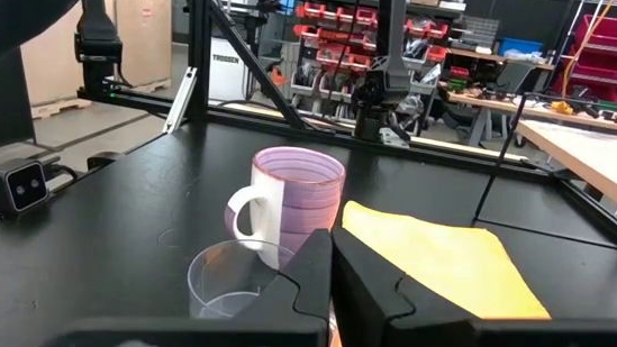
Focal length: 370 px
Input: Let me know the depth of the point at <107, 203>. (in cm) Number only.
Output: 40.8
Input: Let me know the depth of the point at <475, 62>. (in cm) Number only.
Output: 292.9
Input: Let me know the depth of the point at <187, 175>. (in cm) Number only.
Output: 50.8
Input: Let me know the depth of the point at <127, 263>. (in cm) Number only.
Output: 32.2
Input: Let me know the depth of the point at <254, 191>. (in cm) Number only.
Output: 30.4
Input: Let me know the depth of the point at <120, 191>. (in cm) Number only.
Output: 44.0
